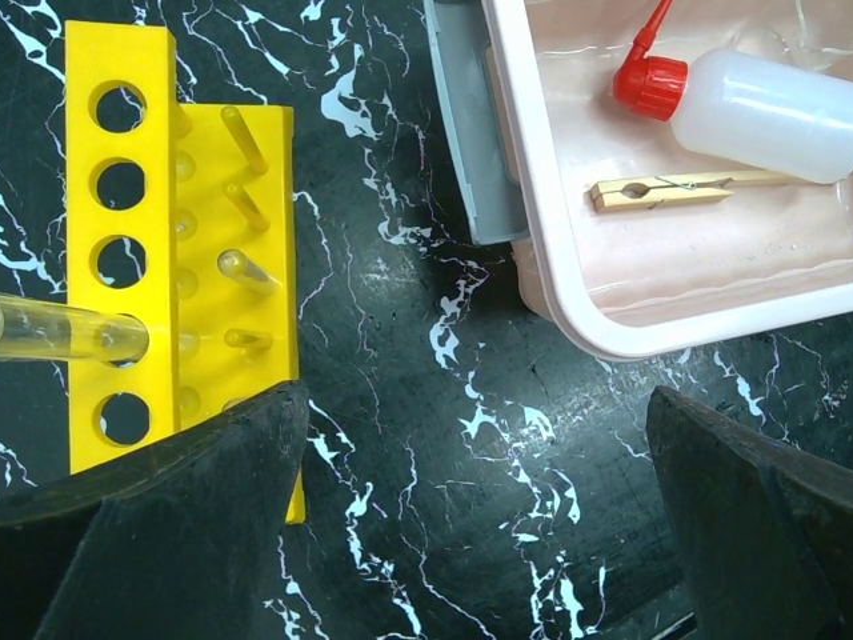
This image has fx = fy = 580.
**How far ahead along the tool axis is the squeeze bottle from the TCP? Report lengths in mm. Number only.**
217

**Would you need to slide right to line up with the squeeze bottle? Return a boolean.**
True

